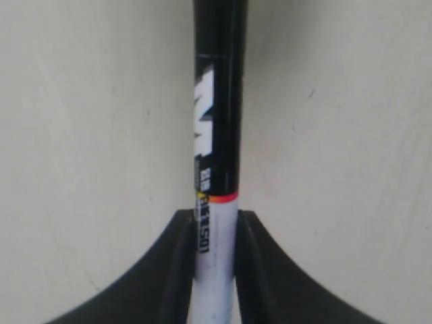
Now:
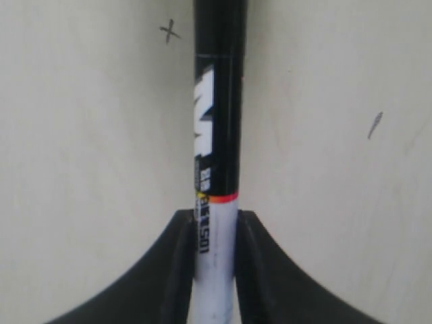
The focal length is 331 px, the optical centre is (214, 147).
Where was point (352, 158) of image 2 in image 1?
out of view
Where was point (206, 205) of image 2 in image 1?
moved
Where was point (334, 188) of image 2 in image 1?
out of view
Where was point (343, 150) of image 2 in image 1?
out of view
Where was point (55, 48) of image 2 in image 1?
out of view
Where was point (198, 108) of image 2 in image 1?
moved
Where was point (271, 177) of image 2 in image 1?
out of view
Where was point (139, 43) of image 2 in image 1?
out of view
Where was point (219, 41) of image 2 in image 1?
moved
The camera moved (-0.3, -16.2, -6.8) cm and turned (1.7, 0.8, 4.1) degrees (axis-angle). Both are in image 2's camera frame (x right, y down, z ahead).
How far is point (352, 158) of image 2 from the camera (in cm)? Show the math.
Match in image 1: out of view, so can't triangulate
Depth by eye ≈ 16.4 cm
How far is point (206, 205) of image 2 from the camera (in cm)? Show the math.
Match in image 1: it moved, so can't triangulate
Depth by eye ≈ 9.9 cm
